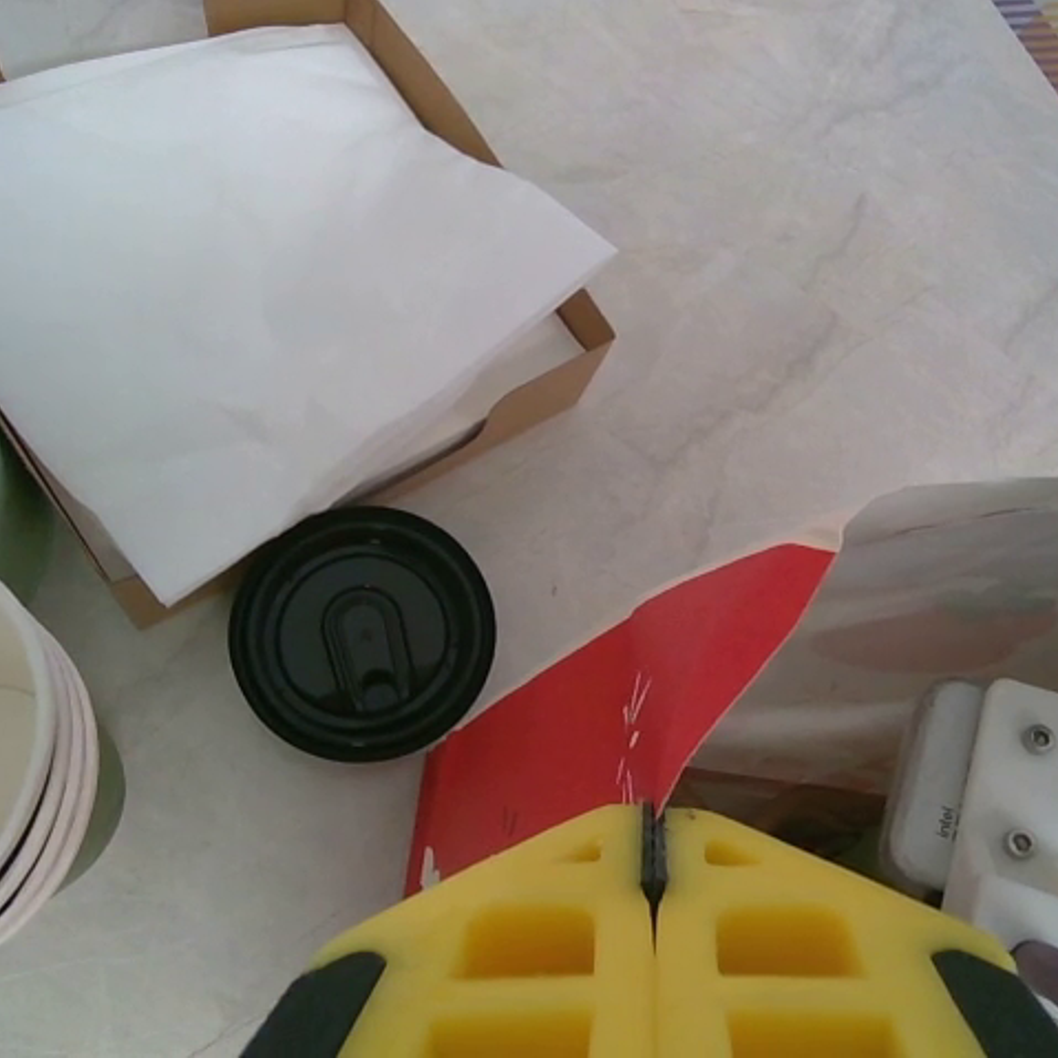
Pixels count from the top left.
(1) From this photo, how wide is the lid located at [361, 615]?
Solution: 3.6in
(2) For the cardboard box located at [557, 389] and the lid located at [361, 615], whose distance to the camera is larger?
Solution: the cardboard box
